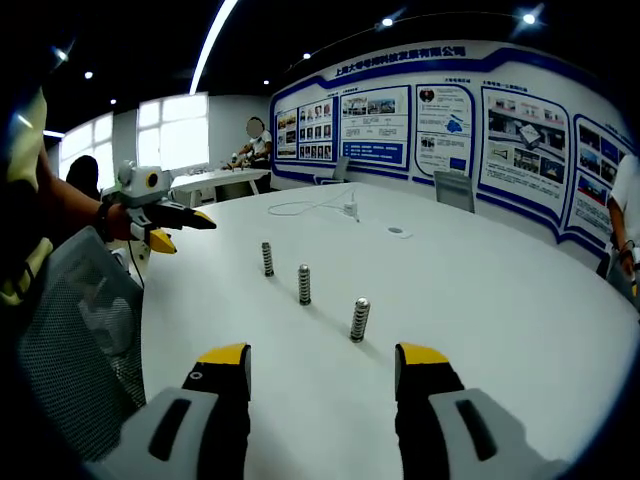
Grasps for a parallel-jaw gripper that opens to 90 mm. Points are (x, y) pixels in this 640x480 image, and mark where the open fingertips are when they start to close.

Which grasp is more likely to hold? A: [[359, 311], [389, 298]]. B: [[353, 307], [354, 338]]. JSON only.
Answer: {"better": "B", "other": "finger_hits_object"}

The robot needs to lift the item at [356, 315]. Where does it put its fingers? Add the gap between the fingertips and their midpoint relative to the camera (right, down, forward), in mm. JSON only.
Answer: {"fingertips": [[339, 328], [376, 314]], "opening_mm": 50, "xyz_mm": [39, 81, 220]}

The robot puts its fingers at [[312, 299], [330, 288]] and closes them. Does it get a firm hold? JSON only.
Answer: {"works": false, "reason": "misses"}

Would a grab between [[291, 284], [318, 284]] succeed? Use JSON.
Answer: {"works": true}

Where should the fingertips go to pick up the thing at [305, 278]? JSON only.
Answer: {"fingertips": [[296, 294], [311, 277]]}

